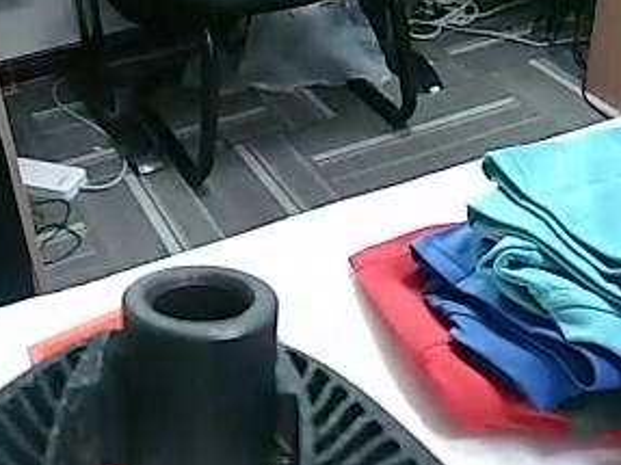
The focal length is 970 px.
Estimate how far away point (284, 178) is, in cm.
171.2
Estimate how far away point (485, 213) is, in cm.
48.0
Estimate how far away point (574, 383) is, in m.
0.414
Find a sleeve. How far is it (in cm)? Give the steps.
Position in the image: (202, 442)
Edges: (126, 419), (275, 427)
Apparent span = sqrt((275 - 126)^2 + (427 - 419)^2) = 149 px
True span: about 2.0 cm
Depth = focal length * true span / apparent span = 970 * 2.0 / 149 = 13.0 cm
